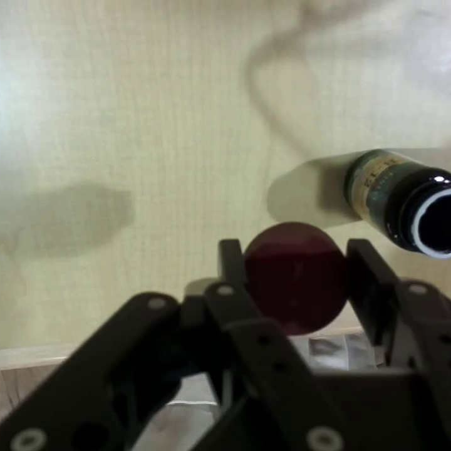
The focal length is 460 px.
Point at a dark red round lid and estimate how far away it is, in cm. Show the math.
Position in the image: (296, 289)
Opposite edges: (266, 229), (329, 324)
Size in pixels = √((329 − 266)² + (324 − 229)²) = 114 px
True size ≈ 4.1 cm
Depth = focal length × true size / size in pixels = 460 × 4.1 / 114 = 16.5 cm
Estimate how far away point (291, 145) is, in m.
0.295
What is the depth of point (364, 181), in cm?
27.3
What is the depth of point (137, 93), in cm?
27.9
